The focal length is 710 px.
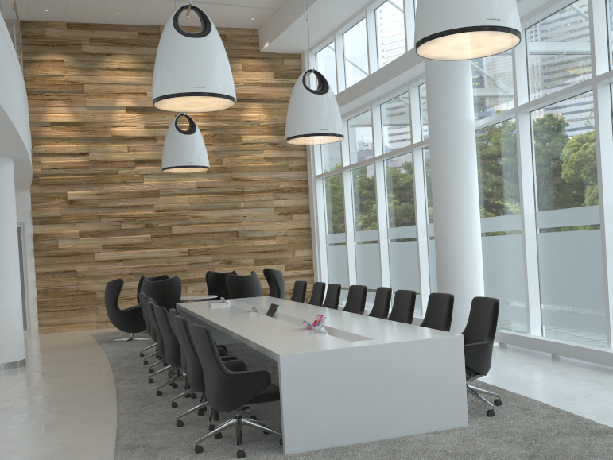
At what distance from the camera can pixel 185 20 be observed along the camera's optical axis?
52.1 feet

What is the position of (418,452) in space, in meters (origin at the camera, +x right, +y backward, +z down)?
(0.79, -4.89, 1.57)

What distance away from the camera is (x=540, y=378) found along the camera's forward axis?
23.6ft

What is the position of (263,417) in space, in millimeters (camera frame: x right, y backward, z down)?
(-382, -6261, 1673)

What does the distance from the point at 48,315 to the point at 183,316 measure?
539cm

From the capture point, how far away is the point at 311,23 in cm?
1476

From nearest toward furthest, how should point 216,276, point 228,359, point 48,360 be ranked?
1. point 228,359
2. point 48,360
3. point 216,276

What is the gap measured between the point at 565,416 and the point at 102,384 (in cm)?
549

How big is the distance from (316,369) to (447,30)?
2.78m

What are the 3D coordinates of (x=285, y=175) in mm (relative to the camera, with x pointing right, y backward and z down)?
(-483, -16755, -1293)

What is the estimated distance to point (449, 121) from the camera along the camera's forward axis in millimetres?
9763

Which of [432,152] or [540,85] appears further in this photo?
[432,152]

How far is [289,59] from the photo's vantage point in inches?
664

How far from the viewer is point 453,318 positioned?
31.9ft

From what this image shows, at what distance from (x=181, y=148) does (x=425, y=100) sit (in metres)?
4.46

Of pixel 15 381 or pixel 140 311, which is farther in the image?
pixel 140 311

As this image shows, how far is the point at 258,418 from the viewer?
245 inches

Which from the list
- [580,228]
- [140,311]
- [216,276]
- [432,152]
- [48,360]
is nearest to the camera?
[580,228]

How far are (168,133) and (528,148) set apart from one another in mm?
6752

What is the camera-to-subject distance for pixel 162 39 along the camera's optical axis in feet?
24.3

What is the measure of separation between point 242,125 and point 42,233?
16.4ft

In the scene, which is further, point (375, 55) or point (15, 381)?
point (375, 55)

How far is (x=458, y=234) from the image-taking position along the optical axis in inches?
382
